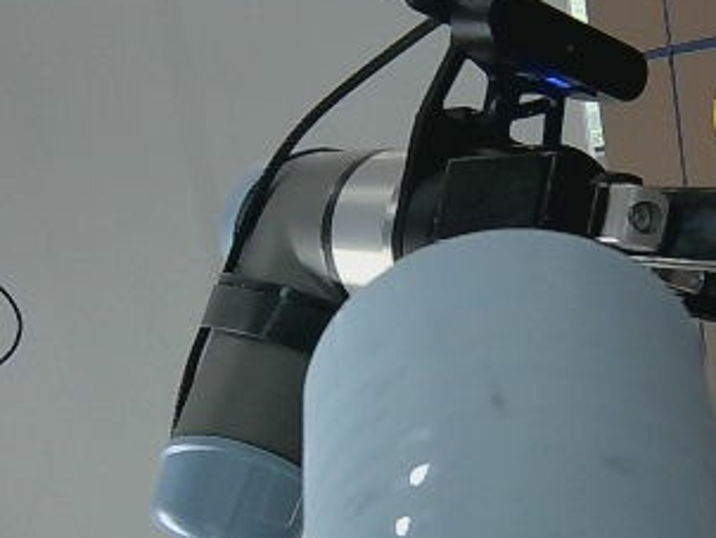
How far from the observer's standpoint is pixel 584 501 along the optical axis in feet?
0.434

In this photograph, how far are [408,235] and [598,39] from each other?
0.453 ft

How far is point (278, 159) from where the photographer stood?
1.639 feet

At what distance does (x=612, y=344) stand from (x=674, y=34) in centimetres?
106.2

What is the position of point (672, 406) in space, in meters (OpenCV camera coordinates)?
(0.044, 0.019, 0.150)

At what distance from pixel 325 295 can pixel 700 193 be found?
0.218 metres

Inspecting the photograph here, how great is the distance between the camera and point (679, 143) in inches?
46.45

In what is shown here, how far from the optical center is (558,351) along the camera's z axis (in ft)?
0.490

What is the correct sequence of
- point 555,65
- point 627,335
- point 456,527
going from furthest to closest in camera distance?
point 555,65
point 627,335
point 456,527

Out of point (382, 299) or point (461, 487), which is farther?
point (382, 299)

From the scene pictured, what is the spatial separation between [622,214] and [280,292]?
0.208 m

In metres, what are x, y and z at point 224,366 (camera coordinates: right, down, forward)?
(-0.058, 0.043, 0.487)

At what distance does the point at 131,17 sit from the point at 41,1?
0.125 metres

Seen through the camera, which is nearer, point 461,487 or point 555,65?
point 461,487

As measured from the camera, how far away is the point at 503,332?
0.500ft

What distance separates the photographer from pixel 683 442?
146mm

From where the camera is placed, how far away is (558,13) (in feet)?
1.438

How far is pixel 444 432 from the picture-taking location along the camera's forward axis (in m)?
0.143

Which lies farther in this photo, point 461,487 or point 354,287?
point 354,287

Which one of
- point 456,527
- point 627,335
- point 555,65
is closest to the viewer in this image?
point 456,527

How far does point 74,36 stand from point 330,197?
132.6 cm

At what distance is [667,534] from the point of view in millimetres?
132

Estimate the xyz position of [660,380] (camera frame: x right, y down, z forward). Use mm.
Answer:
(43, 16, 152)
